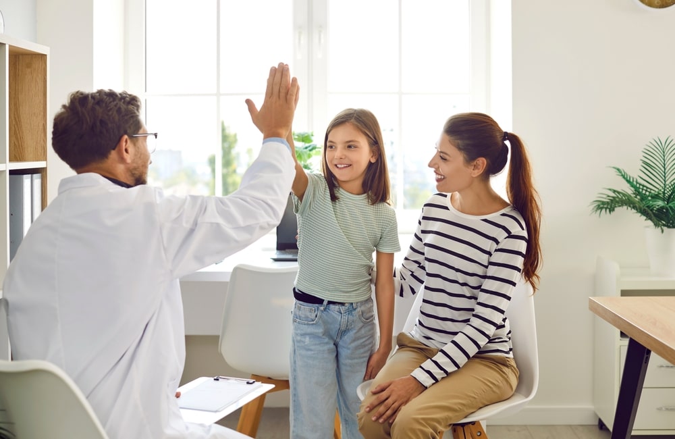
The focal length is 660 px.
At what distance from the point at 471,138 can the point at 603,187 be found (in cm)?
127

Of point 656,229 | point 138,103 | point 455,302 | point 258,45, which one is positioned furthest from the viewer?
point 258,45

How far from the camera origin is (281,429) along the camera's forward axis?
2.83 meters

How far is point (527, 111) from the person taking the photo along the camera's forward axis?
2795 millimetres

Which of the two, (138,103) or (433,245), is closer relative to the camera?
(138,103)

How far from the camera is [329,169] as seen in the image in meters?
1.86

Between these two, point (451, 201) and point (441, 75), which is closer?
point (451, 201)

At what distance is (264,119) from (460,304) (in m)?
0.73

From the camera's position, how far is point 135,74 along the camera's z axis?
10.6ft

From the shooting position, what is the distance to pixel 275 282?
205 centimetres

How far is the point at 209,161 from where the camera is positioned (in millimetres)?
3287

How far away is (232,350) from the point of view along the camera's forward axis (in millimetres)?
2135

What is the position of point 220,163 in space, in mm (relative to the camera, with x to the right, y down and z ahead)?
(-579, -275, 3283)

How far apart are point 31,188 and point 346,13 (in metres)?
1.78

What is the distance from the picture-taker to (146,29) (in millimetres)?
3246

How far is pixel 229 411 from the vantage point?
138 centimetres

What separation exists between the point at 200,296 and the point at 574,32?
189 cm

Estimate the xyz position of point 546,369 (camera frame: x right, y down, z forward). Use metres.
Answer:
(0.90, 0.64, 2.85)

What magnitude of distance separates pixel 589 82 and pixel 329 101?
119 centimetres

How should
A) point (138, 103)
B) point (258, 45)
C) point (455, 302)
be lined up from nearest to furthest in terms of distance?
point (138, 103), point (455, 302), point (258, 45)

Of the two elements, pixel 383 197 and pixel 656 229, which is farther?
pixel 656 229

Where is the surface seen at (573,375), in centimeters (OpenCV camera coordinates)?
(101, 67, 285)

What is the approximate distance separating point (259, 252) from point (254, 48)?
1.03m
